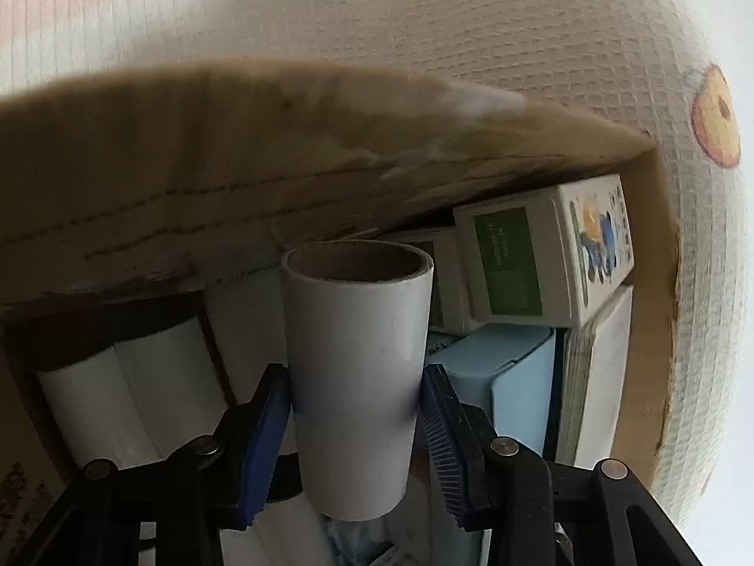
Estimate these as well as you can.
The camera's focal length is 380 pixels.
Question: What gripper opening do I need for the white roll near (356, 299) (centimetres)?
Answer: around 3.7 cm

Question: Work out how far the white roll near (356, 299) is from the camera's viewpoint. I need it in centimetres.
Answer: around 9.2 cm

